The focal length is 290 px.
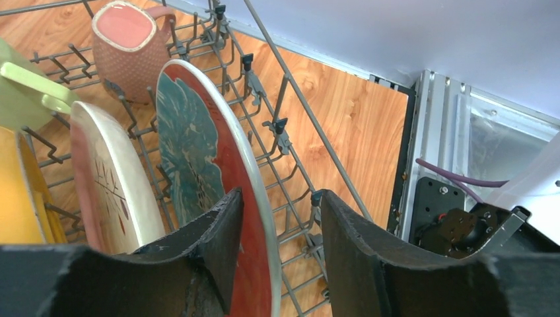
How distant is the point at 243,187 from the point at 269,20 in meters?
0.46

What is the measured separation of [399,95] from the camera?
1.567 ft

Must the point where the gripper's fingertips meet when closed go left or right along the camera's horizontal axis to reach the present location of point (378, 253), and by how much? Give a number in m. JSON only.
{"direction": "right", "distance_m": 0.025}

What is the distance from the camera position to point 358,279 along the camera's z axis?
0.08 m

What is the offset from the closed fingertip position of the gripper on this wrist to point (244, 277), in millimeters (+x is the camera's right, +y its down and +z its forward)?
(-23, 52, 19)

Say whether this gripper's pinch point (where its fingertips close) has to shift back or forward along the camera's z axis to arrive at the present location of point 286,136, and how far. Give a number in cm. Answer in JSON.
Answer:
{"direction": "forward", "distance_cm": 16.9}

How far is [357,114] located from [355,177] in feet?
0.35

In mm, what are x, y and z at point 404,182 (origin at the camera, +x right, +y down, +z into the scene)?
(176, 31, 420)

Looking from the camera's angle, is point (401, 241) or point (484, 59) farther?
point (484, 59)

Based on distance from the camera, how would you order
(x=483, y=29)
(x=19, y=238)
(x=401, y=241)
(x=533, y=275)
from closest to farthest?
(x=533, y=275) < (x=401, y=241) < (x=19, y=238) < (x=483, y=29)

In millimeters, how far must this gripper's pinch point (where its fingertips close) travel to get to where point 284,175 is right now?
239

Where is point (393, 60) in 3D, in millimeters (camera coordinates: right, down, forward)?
(197, -183, 515)

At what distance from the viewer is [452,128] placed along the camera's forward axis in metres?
0.47

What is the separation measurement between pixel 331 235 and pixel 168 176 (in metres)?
0.24

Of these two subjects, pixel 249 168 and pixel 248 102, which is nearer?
pixel 249 168

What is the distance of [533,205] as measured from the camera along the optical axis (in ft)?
0.81

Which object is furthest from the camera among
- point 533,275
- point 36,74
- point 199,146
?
point 36,74

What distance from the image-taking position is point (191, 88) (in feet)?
0.62

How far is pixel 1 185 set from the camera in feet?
0.46

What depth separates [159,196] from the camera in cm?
34.0

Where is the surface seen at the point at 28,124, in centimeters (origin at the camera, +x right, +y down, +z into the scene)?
(-27.3, -3.9, 30.0)

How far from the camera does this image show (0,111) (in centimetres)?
27.3

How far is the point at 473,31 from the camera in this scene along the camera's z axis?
426 millimetres

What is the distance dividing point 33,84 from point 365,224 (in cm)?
32.7

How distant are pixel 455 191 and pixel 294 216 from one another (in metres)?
0.25

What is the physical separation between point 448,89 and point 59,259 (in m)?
0.58

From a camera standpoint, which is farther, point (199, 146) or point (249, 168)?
point (199, 146)
